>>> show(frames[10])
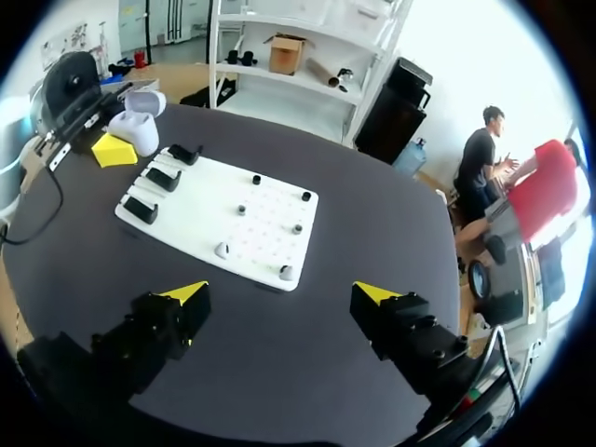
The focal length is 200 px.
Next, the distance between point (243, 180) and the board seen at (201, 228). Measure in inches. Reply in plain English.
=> I get 4 inches.
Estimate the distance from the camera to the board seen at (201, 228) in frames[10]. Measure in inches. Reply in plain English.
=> About 10 inches.
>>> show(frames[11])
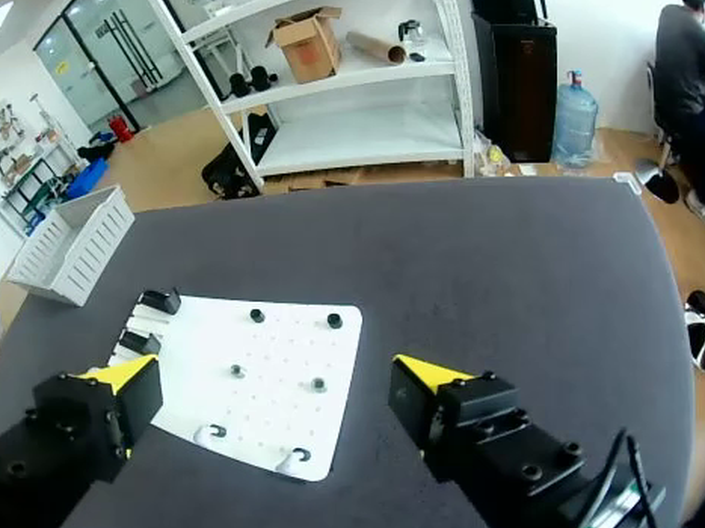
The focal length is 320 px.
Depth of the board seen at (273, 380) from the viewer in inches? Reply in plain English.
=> Around 10 inches.
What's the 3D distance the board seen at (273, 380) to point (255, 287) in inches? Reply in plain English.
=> About 5 inches apart.
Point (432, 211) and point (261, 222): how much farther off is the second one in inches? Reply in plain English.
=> 2 inches more distance.
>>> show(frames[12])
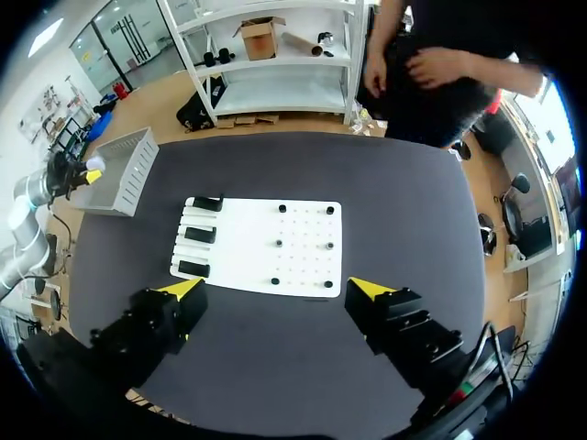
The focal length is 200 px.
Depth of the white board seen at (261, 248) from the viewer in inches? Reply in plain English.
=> About 12 inches from the camera.
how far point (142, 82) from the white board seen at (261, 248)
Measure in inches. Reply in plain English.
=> I get 174 inches.
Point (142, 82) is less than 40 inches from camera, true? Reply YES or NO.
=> NO.
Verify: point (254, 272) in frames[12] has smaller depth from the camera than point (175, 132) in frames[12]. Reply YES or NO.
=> YES.
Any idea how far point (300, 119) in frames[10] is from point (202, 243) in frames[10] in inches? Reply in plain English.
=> 61 inches
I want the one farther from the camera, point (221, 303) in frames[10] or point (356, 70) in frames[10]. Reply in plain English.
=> I think point (356, 70) in frames[10].
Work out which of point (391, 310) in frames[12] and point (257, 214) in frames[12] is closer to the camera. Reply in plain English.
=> Closer: point (391, 310) in frames[12]
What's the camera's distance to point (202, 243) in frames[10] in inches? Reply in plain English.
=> That's 9 inches.
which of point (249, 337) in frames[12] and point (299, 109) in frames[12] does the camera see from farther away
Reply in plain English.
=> It's point (299, 109) in frames[12].
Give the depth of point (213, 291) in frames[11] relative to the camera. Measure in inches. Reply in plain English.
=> Around 14 inches.
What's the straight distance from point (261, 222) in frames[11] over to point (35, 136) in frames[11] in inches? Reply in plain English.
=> The distance is about 187 inches.
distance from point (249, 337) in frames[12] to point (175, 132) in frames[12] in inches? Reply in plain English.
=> Estimated: 78 inches.
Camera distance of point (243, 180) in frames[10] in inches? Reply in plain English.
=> It's roughly 12 inches from the lens.
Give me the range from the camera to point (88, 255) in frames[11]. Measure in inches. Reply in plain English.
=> That's 16 inches.
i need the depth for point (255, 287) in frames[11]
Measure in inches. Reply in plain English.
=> About 14 inches.
